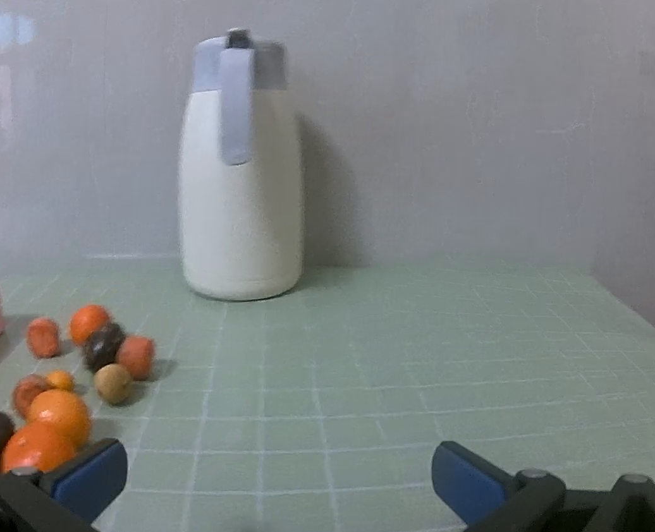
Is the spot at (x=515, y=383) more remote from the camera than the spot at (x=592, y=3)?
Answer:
no
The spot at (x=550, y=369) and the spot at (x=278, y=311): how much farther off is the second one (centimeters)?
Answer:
9.3
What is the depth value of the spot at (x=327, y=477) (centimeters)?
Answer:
23.0
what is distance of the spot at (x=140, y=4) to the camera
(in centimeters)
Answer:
48.9
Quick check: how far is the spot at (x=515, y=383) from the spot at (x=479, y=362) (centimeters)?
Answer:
3.8
